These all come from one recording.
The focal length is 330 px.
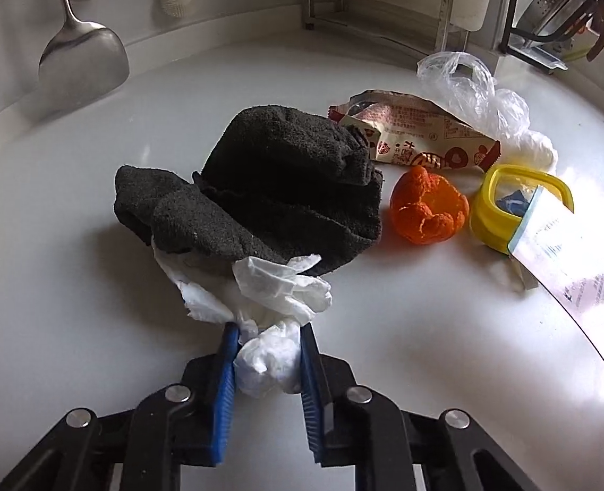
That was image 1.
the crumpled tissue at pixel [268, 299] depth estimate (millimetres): 112
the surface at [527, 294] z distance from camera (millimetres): 147
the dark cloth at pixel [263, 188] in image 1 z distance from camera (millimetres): 134
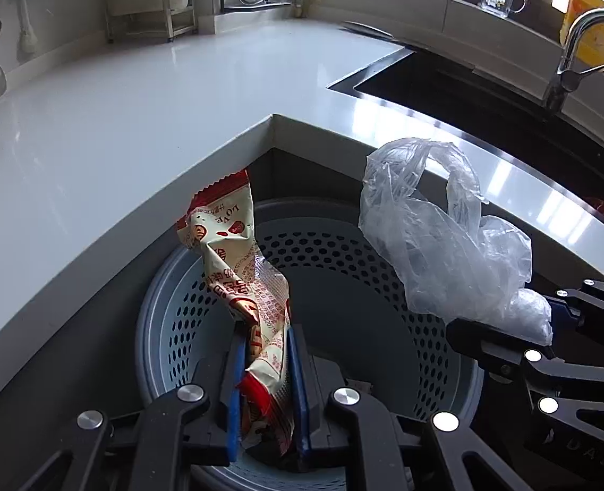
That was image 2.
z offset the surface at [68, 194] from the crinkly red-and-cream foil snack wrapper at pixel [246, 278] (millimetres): 69
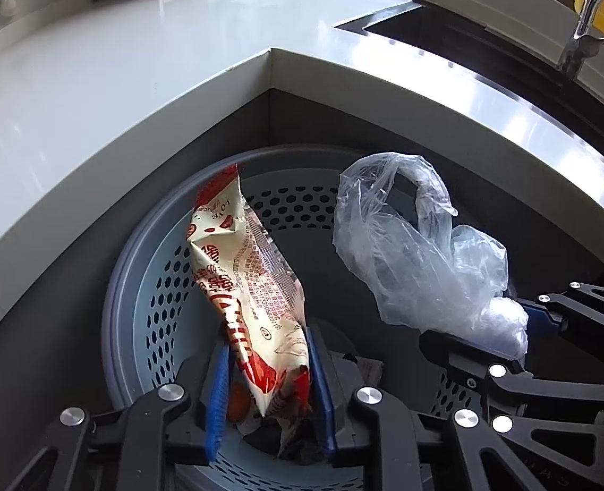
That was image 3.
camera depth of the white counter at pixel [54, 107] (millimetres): 159
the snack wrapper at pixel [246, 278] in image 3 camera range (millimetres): 118
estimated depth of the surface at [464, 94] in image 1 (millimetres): 195
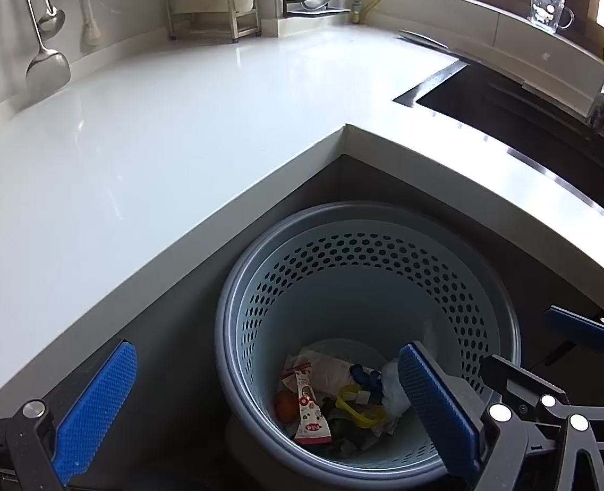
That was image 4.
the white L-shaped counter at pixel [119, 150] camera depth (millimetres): 278
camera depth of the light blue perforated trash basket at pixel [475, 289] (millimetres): 295
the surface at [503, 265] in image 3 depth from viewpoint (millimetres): 138
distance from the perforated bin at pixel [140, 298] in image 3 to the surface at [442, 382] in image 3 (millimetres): 243
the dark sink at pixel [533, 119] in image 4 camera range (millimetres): 513
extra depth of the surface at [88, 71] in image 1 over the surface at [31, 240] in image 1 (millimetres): 75
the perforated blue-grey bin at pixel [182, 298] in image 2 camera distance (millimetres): 259
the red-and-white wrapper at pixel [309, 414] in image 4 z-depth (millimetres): 353
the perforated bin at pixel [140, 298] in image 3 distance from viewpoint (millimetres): 183
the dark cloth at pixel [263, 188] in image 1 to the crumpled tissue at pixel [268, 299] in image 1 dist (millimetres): 48
